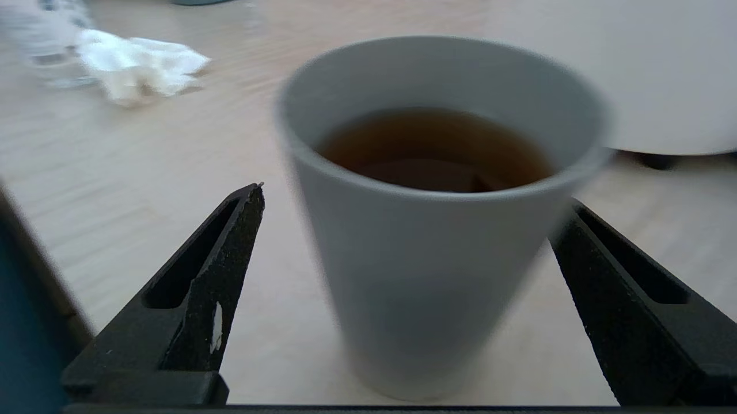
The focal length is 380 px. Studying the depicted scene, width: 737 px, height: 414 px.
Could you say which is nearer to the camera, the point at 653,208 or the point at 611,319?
the point at 611,319

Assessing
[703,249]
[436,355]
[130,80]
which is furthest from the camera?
[130,80]

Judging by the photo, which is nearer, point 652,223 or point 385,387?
point 385,387

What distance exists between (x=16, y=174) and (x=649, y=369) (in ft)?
1.21

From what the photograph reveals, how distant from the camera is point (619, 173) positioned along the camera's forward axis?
0.25 metres

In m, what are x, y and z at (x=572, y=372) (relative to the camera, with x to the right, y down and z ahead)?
(0.083, 0.066, 0.153)

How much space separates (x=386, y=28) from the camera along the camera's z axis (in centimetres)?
48.2

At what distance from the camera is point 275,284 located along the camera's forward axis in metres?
0.19

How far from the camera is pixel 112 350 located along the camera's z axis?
73mm

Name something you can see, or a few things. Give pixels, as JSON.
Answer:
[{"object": "cup", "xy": [426, 258]}]

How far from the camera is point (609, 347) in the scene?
0.315 feet

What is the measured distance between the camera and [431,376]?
13.3 cm

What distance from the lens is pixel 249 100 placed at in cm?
34.5

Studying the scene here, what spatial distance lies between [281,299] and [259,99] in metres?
0.23

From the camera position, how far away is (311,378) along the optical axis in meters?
0.16

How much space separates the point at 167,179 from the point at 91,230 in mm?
58

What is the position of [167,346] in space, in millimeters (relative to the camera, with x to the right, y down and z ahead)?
(-40, 27, 74)

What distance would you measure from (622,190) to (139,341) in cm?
26.3
